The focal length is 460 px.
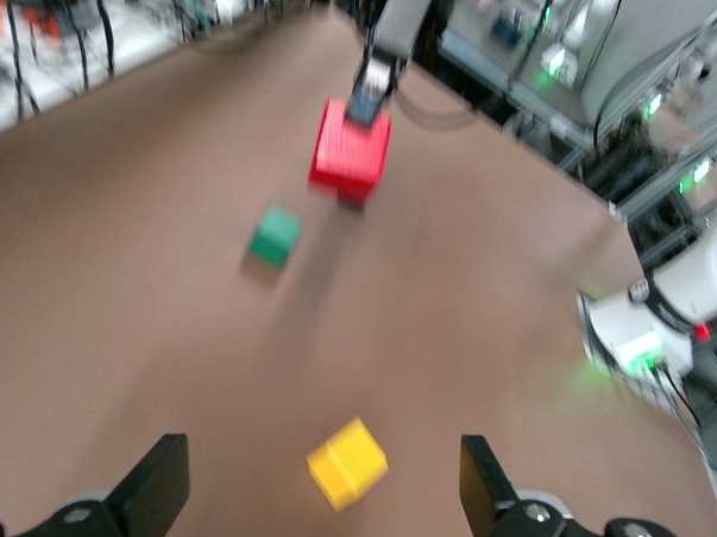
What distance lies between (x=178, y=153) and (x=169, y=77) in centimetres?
20.0

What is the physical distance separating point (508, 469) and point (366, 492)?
0.221m

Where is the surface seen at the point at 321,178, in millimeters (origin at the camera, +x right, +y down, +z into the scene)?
(-42, -102, 523)

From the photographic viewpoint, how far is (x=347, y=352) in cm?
59.2

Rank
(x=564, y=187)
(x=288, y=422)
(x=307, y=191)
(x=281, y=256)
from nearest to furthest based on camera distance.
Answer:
(x=288, y=422) → (x=281, y=256) → (x=307, y=191) → (x=564, y=187)

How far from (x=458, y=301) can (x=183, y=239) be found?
44.7 cm

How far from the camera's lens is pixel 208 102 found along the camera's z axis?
788mm

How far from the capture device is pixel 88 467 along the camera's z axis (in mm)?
378

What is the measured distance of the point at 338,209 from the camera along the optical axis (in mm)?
775

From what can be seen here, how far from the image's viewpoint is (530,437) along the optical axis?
0.656 m

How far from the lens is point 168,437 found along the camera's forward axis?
14.2cm

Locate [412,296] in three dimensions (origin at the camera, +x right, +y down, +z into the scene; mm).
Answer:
(84, 44, 727)

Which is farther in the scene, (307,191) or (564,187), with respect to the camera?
(564,187)

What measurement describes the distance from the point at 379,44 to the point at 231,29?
63.1cm

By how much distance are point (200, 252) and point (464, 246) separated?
1.704ft

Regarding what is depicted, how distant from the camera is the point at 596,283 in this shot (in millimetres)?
1094

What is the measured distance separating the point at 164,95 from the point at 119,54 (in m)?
0.109

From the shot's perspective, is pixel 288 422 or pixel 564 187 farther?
pixel 564 187

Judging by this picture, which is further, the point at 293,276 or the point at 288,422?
the point at 293,276

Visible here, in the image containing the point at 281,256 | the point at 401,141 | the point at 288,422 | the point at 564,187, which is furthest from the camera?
the point at 564,187

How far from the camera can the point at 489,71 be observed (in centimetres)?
204.2

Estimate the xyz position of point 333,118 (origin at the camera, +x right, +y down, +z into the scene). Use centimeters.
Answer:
(-2.8, -17.1, 52.4)

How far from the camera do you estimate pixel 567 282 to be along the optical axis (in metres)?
1.025
